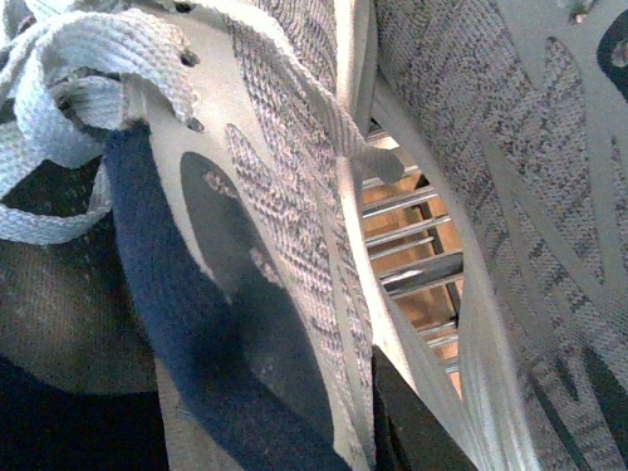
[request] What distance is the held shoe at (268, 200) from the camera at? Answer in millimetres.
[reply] 71 mm
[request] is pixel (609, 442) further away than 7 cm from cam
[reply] yes
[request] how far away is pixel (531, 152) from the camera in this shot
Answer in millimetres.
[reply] 94 mm
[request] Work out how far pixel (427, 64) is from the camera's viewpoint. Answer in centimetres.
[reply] 11.7 cm
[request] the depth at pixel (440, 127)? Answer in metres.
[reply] 0.121 m
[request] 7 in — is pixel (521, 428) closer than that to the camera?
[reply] yes
